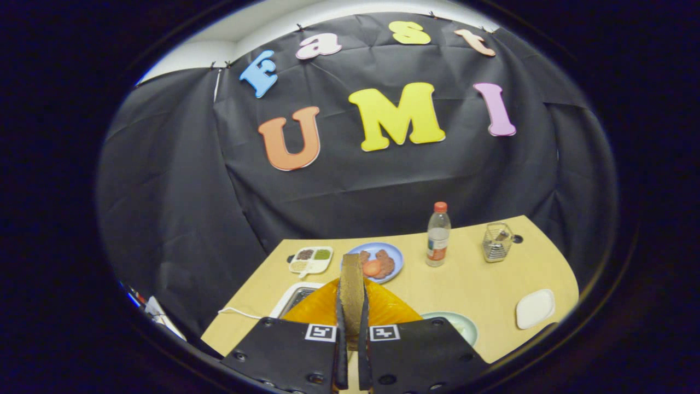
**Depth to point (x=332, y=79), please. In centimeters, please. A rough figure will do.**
60cm.

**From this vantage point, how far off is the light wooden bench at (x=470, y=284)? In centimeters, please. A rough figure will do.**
35cm.

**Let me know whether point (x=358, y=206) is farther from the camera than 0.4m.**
Yes.

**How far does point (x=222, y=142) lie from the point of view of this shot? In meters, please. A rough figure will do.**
0.72m.

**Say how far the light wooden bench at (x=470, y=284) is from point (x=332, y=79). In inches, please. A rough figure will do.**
40in.

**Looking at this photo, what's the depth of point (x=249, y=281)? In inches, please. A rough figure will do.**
20in.

